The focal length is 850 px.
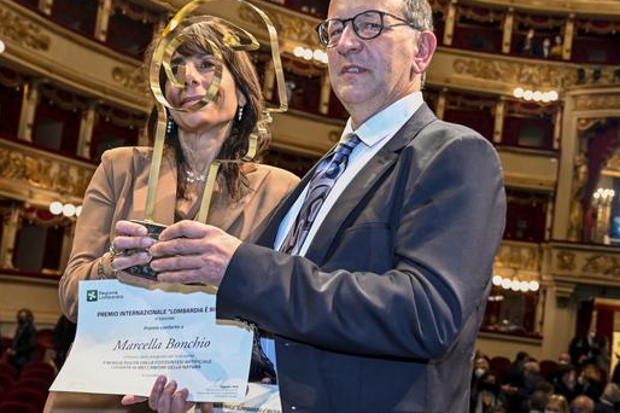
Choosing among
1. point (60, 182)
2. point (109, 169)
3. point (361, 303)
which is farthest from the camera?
point (60, 182)

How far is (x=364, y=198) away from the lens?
1.66m

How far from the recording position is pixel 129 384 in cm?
169

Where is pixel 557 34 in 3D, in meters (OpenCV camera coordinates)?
(7.55, -5.23, 25.76)

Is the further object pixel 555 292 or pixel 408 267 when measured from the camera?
pixel 555 292

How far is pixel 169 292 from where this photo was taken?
1666 millimetres

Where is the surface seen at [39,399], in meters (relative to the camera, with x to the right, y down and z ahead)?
(-2.65, 1.88, 8.35)

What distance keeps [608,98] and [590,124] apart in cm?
86

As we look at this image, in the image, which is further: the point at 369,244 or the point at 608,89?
the point at 608,89

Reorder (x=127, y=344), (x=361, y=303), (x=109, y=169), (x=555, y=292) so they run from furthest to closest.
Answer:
(x=555, y=292)
(x=109, y=169)
(x=127, y=344)
(x=361, y=303)

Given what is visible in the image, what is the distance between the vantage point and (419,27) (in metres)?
1.88

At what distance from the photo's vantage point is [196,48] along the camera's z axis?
2.18m

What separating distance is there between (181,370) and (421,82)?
86 cm

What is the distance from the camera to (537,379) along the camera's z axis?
1164 cm

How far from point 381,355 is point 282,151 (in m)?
21.5

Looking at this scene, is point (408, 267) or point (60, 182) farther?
point (60, 182)

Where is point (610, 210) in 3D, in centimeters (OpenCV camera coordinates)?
(839, 12, 2360)

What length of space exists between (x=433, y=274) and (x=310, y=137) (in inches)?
861

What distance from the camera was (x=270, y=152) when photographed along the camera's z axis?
22938 mm

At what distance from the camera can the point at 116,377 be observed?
1.71 metres

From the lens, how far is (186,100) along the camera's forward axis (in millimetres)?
2159

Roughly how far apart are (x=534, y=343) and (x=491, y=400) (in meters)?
13.3

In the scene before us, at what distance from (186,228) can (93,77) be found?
59.1ft
